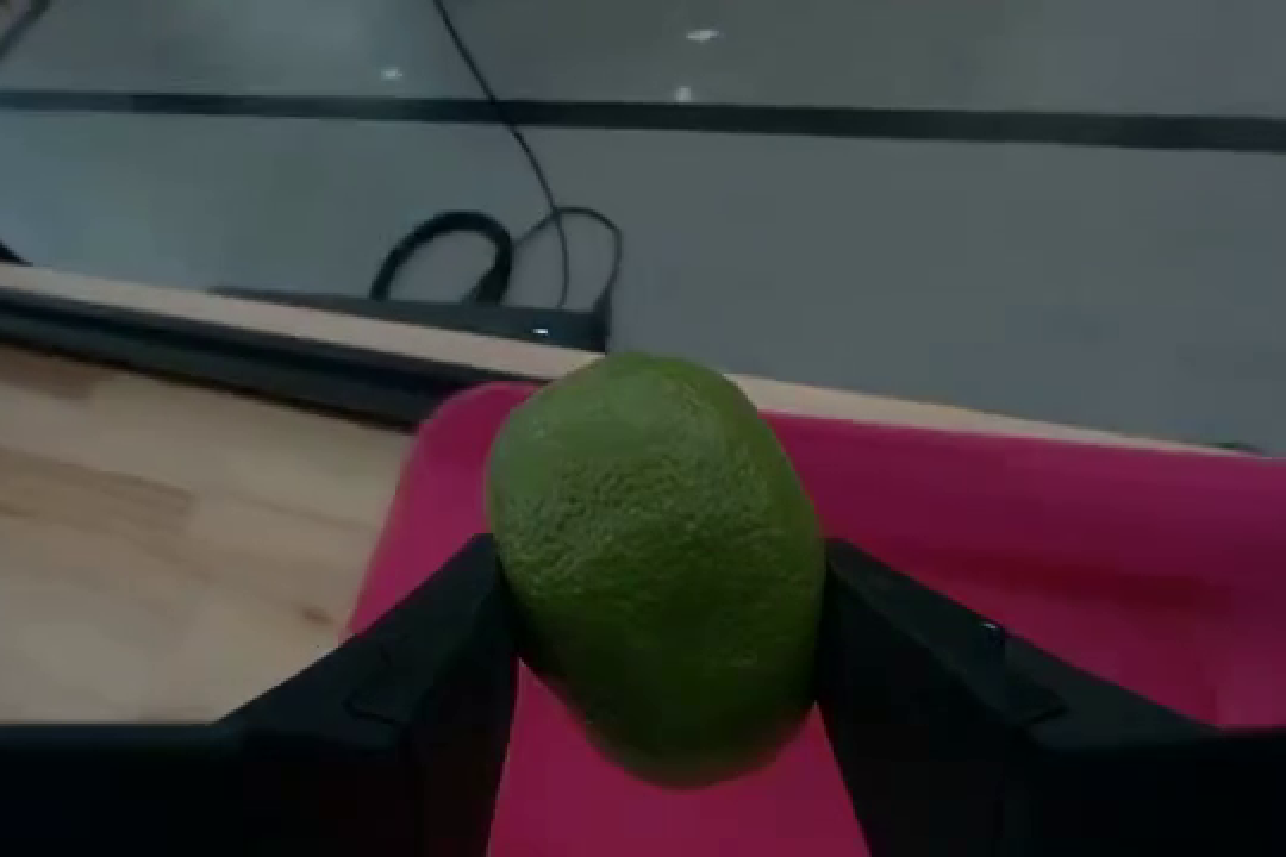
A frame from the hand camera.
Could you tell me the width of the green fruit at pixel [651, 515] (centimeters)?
3.7

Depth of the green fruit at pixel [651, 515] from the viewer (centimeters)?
8.7

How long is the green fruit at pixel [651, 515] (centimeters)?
5.2

